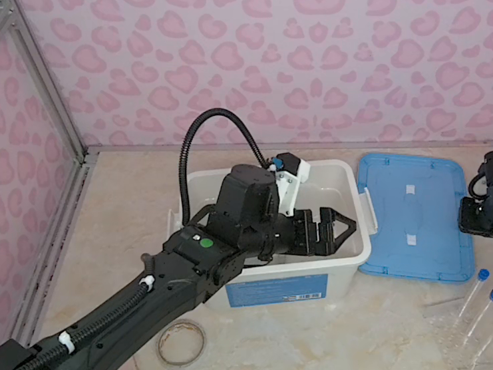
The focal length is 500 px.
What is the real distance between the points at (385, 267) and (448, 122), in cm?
43.0
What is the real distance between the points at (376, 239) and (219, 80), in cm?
49.4
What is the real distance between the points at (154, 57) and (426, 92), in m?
0.62
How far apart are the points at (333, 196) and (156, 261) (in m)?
0.52
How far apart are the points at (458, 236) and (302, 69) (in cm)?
49.2
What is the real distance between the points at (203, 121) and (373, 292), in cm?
53.1
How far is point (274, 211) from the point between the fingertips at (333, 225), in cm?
10.4
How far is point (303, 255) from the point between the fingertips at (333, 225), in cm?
11.1
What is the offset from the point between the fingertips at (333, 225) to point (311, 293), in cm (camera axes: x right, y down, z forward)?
-2.8, 13.7, 14.5
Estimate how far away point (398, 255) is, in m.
1.03
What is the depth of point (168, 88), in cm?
113.7
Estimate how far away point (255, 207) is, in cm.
62.5
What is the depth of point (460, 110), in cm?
119.3
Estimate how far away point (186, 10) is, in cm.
99.7
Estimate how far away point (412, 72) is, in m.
1.11
